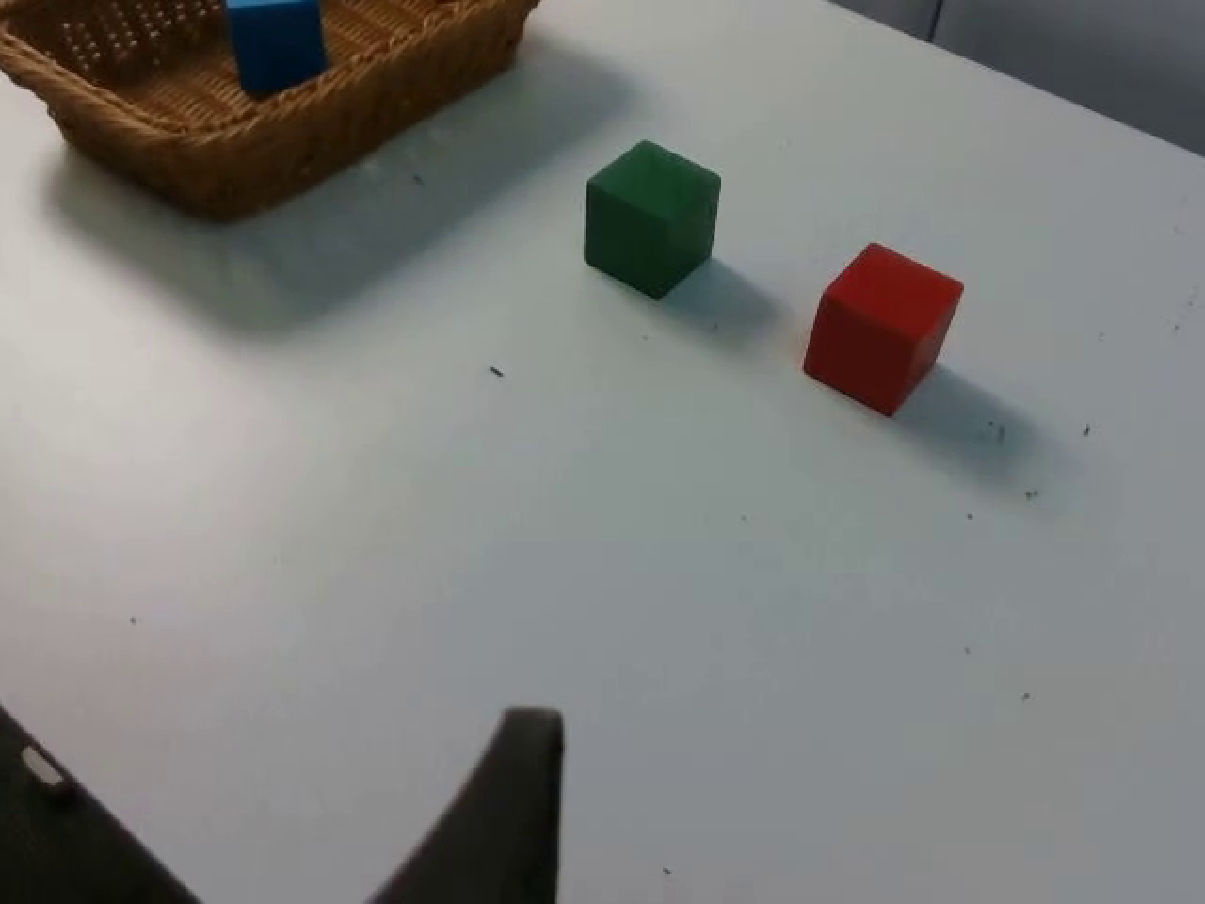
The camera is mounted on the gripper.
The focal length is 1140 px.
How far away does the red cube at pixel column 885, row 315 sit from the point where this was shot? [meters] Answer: The camera is 0.516 m from the red cube at pixel column 885, row 315.
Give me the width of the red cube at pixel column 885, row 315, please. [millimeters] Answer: 62 mm wide.
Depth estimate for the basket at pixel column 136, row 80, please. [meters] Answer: 0.678 m from the camera.
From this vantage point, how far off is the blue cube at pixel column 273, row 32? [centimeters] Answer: I'd say 64.5 cm.
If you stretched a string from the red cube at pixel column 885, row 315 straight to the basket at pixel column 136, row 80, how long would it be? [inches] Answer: Close to 18.1 in.
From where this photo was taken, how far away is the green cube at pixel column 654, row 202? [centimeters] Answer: Roughly 56.0 cm.
